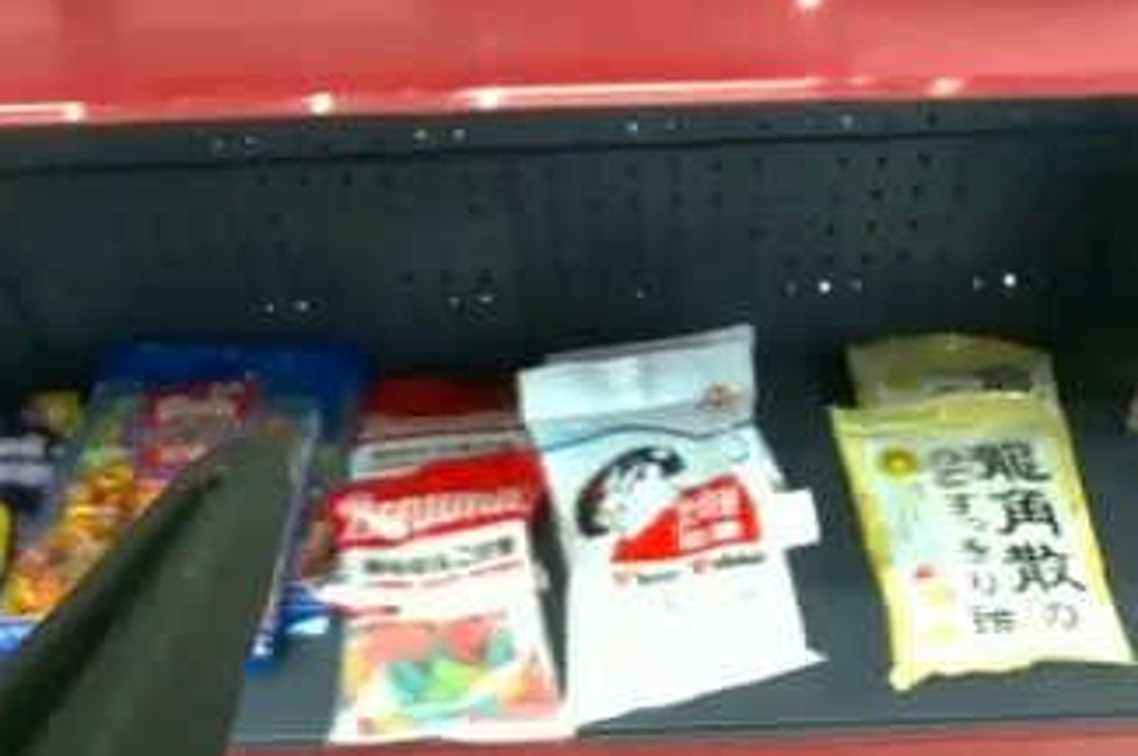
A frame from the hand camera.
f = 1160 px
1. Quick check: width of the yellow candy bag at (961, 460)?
around 5.2 inches
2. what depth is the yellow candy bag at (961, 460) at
around 27.1 inches
